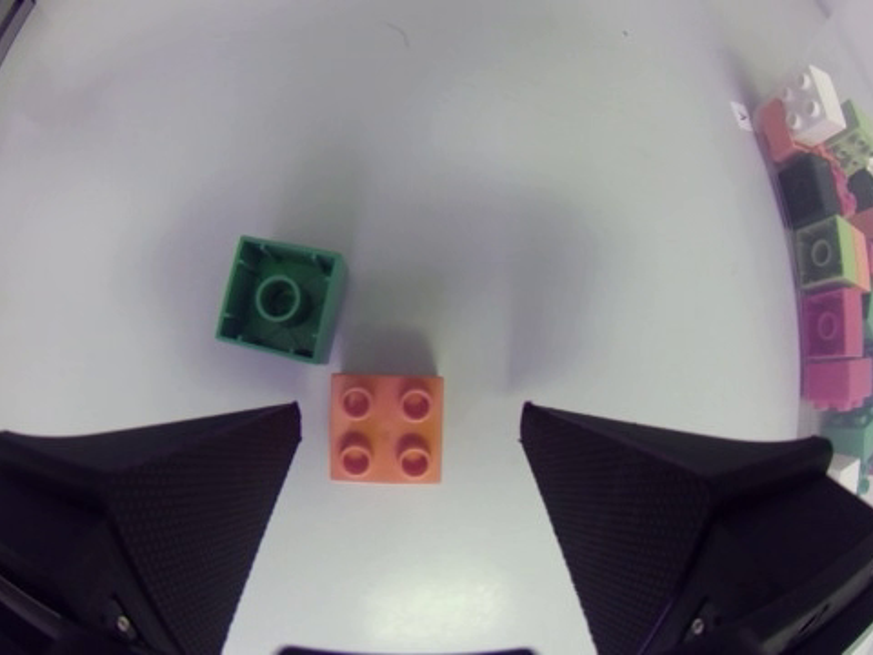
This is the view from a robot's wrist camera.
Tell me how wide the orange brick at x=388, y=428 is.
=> 3.1 cm
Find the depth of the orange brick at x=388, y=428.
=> 11.1 cm
